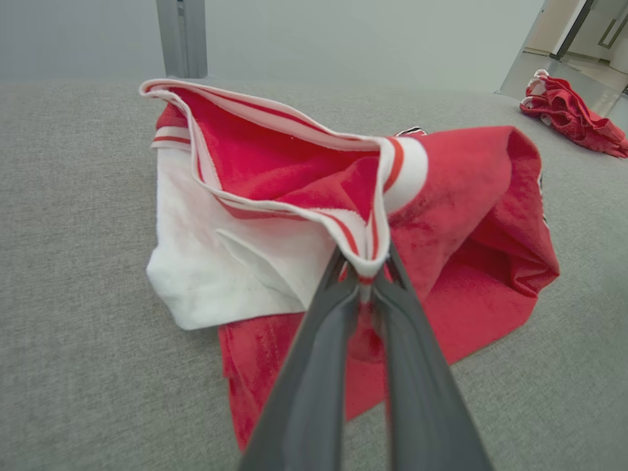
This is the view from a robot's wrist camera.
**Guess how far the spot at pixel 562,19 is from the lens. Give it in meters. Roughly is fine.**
3.12 m

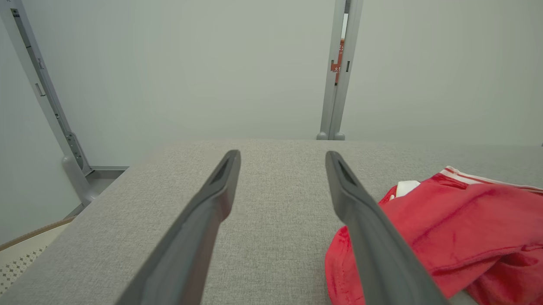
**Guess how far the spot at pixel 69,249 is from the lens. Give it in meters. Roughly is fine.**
0.24 m

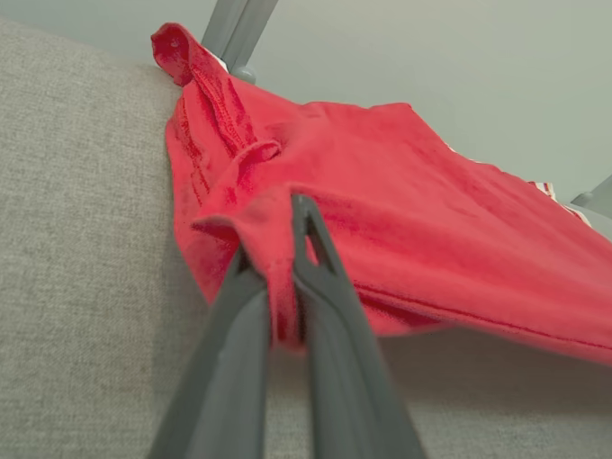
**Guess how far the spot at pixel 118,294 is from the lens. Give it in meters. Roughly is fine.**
0.15 m

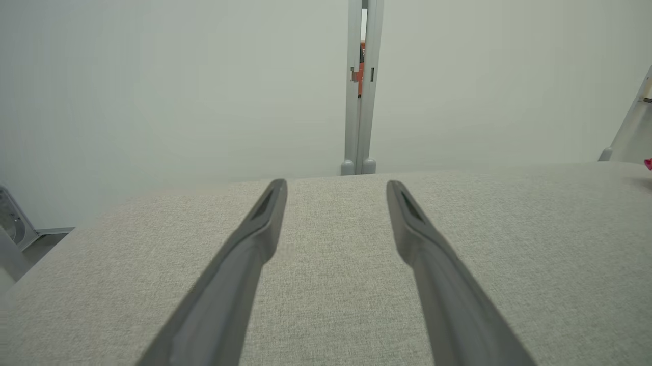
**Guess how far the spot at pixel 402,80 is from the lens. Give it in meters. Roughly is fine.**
0.66 m

